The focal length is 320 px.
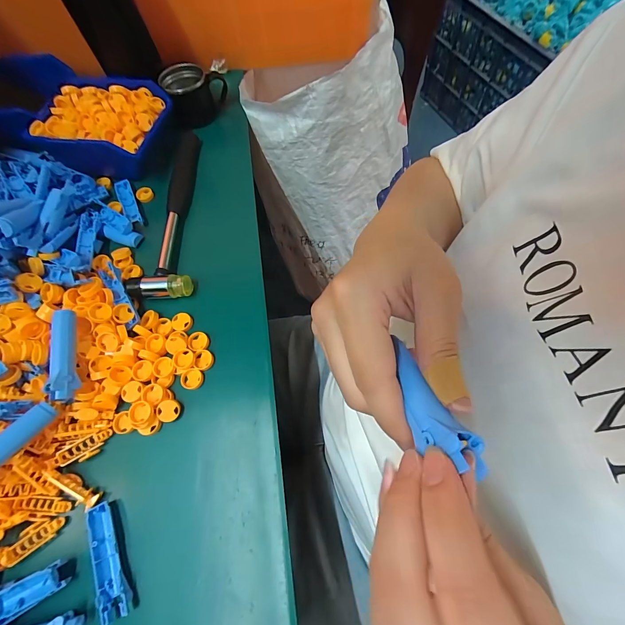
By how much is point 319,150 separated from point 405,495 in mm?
431

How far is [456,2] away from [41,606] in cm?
172.8

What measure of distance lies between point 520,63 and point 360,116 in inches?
38.95

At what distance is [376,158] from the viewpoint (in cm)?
50.3

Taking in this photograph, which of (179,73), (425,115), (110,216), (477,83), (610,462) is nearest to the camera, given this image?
(610,462)

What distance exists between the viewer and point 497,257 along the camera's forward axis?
22.4 cm

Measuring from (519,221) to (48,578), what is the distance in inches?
16.22

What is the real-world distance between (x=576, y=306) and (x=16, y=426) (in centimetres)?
38.8

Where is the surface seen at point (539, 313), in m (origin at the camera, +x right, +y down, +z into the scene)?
(0.123, 0.001, 0.176)

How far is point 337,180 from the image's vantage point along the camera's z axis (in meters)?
0.494

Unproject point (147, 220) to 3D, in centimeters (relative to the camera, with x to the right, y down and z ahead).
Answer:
(-19.8, -11.0, 38.9)

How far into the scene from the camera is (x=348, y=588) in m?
0.353

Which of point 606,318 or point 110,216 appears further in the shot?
point 110,216

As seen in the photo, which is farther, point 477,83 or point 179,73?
point 477,83

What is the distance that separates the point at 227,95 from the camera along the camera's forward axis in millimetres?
456

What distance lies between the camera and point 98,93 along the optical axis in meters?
0.402

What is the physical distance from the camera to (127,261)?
1.185ft

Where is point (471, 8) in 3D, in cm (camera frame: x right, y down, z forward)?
(53.6, -102.3, 109.1)

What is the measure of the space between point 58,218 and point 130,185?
0.300 ft

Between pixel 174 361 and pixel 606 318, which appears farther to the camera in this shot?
pixel 174 361

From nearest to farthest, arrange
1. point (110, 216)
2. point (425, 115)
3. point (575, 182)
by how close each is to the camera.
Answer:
point (575, 182) → point (110, 216) → point (425, 115)

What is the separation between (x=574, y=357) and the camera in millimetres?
164

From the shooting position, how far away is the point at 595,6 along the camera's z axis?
0.995 metres
